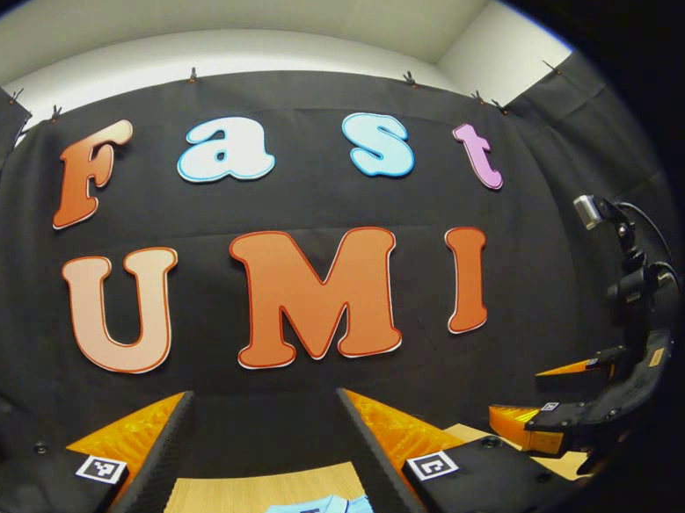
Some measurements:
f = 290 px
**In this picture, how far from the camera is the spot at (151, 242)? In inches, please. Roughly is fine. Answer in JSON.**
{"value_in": 20}

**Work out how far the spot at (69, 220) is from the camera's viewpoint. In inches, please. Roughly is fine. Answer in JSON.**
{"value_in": 19}

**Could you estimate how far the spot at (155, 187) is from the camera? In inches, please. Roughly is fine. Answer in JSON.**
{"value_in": 22}

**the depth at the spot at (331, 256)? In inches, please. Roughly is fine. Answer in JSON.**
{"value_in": 24}

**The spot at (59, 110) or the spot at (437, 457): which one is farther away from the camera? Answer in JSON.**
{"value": "spot at (59, 110)"}

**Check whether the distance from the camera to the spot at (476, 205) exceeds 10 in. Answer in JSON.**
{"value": true}

